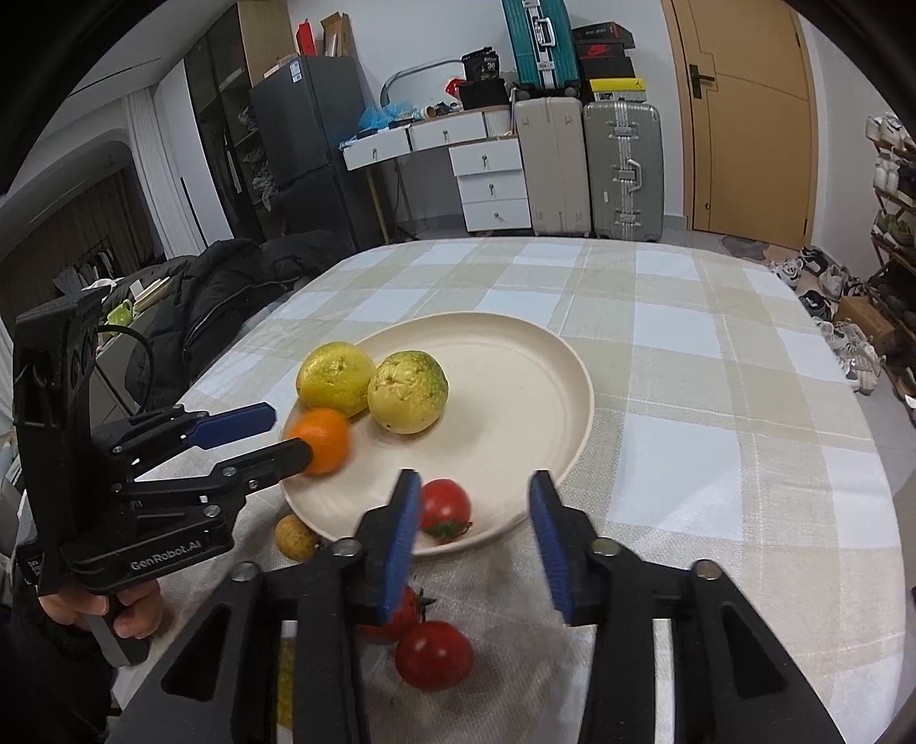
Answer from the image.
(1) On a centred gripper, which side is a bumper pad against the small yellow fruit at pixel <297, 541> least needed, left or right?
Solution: right
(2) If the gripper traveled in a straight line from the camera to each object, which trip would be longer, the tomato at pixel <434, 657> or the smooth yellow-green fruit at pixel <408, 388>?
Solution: the smooth yellow-green fruit
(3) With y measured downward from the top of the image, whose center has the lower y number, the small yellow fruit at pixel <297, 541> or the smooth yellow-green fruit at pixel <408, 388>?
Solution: the smooth yellow-green fruit
